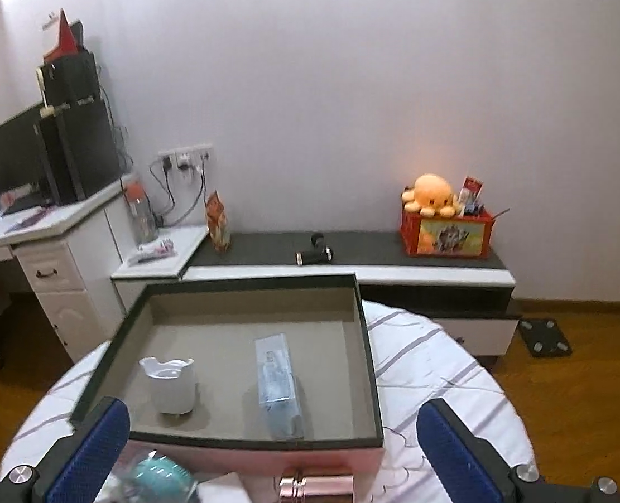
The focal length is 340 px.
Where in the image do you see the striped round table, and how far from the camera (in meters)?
[445, 368], 0.342 meters

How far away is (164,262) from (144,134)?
22.33 inches

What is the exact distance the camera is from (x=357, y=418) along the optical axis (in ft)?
0.950

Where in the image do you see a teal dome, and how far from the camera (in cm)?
(160, 482), 19.5 cm

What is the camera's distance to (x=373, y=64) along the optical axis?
1.104m

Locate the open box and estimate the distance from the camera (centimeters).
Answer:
(366, 363), 30.5 centimeters

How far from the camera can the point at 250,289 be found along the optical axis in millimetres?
427

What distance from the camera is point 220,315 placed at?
436mm

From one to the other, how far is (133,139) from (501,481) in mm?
1532

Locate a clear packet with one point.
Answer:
(277,387)

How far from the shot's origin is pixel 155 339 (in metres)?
0.400

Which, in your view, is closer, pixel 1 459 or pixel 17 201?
pixel 1 459

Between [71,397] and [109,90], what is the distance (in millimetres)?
1335

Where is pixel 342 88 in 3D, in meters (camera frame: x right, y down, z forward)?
(0.129, -0.598, 1.155)

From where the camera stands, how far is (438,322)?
3.636ft

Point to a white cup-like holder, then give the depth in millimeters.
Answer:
[169, 383], 281 millimeters

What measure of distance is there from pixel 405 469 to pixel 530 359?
1.333 meters

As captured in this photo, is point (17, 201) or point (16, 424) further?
point (17, 201)

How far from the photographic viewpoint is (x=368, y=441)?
0.221 meters

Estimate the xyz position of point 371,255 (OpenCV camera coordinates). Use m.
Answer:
(0.217, 0.010, 1.210)

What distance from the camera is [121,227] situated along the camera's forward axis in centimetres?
121.6

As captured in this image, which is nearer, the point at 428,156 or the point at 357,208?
the point at 428,156
